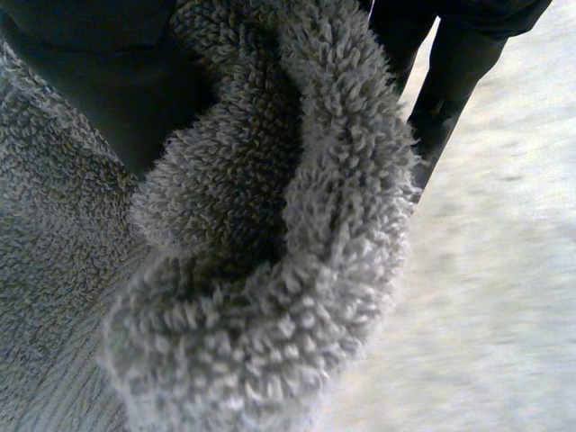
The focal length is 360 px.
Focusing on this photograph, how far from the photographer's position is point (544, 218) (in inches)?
21.35

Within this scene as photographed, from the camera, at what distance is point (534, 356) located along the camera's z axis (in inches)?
19.42

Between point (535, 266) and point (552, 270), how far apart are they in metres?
0.02

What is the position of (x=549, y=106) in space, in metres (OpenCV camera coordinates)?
(0.445, -0.179, 0.590)

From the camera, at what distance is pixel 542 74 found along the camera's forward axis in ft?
2.00

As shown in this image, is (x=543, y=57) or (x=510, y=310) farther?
(x=543, y=57)

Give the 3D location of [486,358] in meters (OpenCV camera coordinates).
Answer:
(0.289, 0.209, 0.504)

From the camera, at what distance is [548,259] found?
525 mm

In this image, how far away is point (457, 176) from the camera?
586 millimetres

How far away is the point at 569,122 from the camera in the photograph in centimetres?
57.7

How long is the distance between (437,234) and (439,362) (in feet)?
0.63

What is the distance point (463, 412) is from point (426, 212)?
294mm

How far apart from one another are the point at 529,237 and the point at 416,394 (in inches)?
11.56

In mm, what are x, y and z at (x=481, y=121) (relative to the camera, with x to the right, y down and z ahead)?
(339, -157, 605)

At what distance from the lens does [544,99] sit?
0.60m

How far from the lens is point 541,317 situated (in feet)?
1.66

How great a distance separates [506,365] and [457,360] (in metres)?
0.06

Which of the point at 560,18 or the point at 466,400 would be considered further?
the point at 560,18

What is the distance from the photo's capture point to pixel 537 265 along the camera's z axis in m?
0.53

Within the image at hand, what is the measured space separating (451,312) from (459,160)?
9.85 inches

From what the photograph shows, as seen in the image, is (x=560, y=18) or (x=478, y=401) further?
(x=560, y=18)
